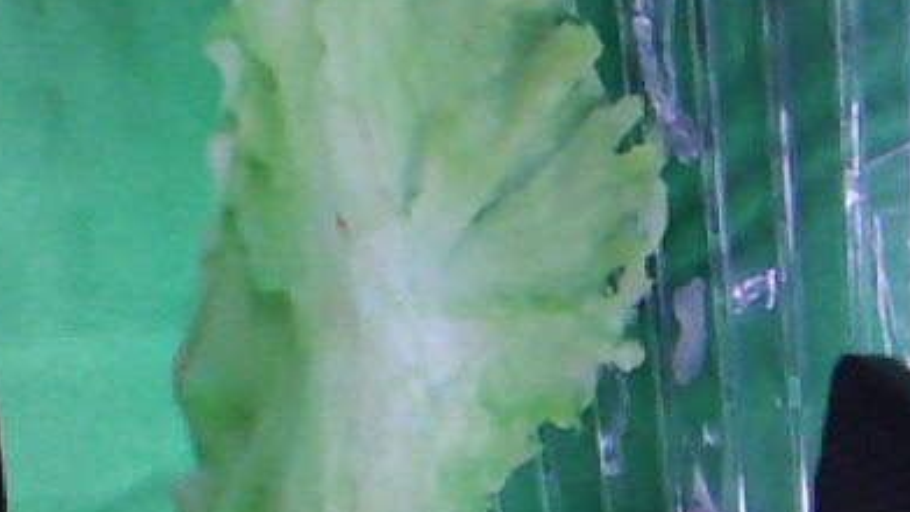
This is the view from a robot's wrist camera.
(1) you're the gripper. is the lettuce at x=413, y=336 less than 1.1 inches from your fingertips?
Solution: No.
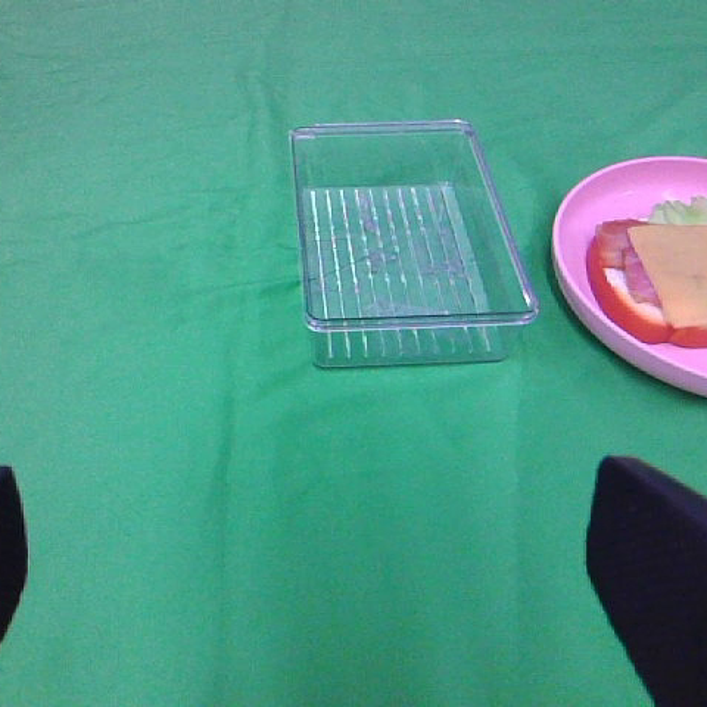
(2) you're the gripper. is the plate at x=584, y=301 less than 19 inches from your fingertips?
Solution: Yes.
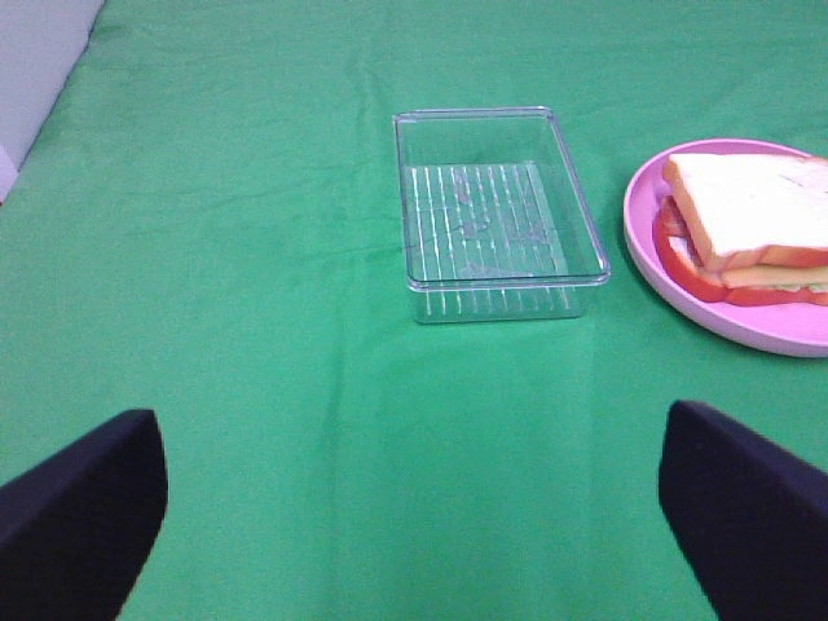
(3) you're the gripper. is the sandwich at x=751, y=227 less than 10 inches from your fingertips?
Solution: No.
